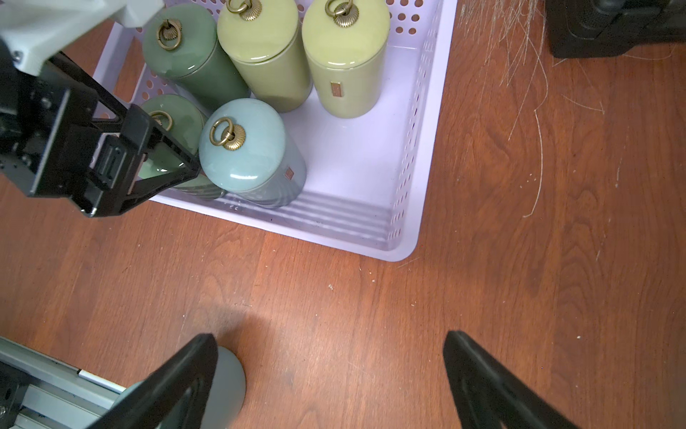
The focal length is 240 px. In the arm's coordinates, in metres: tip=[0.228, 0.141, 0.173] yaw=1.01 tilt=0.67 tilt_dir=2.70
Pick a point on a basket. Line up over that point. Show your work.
Basket: pixel (356, 210)
Spot straight below the gripper: (350, 296)
Error right in the picture ≈ 0.007 m
Error up in the picture ≈ 0.087 m
Picture right, in the arm's axes = (cos(yaw), sin(yaw)) = (cos(1.01), sin(1.01)) = (0.532, 0.847)
Picture up, in the arm's axes = (-sin(yaw), cos(yaw)) = (-0.847, 0.532)
Move = error right * picture right + error up * picture up = 0.007 * (0.532, 0.847) + 0.087 * (-0.847, 0.532) = (-0.070, 0.052) m
Goal = tip + move = (0.228, 0.141) + (-0.070, 0.052) = (0.158, 0.193) m
Distance to move = sqrt((-0.070)^2 + 0.052^2) = 0.087 m
Lined up to begin with (within 0.02 m)? 0.087 >= 0.02, so no
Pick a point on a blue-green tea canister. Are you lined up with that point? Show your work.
Blue-green tea canister: pixel (170, 109)
Spot straight below the gripper: (350, 296)
Error right in the picture ≈ -0.155 m
Error up in the picture ≈ 0.155 m
Picture right, in the arm's axes = (cos(yaw), sin(yaw)) = (cos(1.01), sin(1.01)) = (0.532, 0.847)
Picture up, in the arm's axes = (-sin(yaw), cos(yaw)) = (-0.847, 0.532)
Move = error right * picture right + error up * picture up = -0.155 * (0.532, 0.847) + 0.155 * (-0.847, 0.532) = (-0.214, -0.049) m
Goal = tip + move = (0.228, 0.141) + (-0.214, -0.049) = (0.014, 0.092) m
Distance to move = sqrt((-0.214)^2 + (-0.049)^2) = 0.220 m
Lined up (within 0.02 m)? 0.220 >= 0.02, so no
